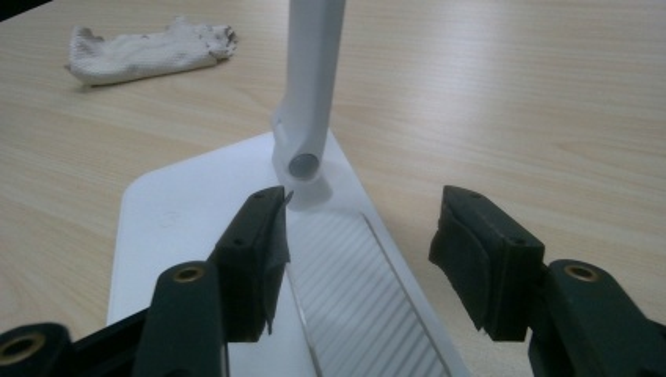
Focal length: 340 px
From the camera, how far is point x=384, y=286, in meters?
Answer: about 0.152 meters
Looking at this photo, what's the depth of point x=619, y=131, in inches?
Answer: about 8.1 inches
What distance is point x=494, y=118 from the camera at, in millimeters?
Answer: about 223 millimeters
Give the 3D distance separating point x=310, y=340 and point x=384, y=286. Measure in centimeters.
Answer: about 3.9 centimeters
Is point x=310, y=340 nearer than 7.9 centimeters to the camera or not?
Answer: no
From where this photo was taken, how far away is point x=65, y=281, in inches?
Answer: about 6.7 inches
